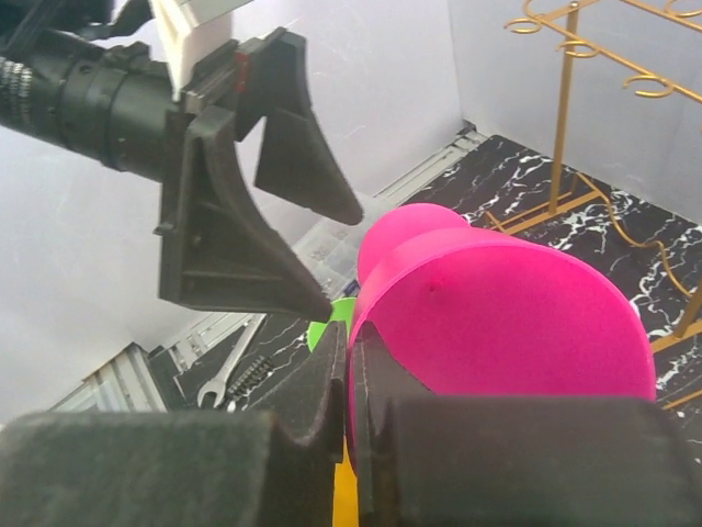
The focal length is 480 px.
Operator: How much distance separates the camera from pixel [11, 466], in m? No need to be exact.
Robot: 0.03
Operator: If you stretched a string from pixel [11, 466] straight to pixel [610, 246], how long would it be, in m? No need to be exact.
Robot: 0.75
Operator: From where the camera stands, is pixel [47, 393] or pixel [290, 275] closer?
Robot: pixel [290, 275]
Operator: what is distance of pixel [511, 101] to the camera
[m] No need to be exact.
Robot: 0.81
Operator: What is the depth value of pixel [255, 255], in m? No need to be exact.
Robot: 0.23
Operator: Give the depth of pixel [610, 246] relative to the camera. [m] No need to be exact.
Robot: 0.67
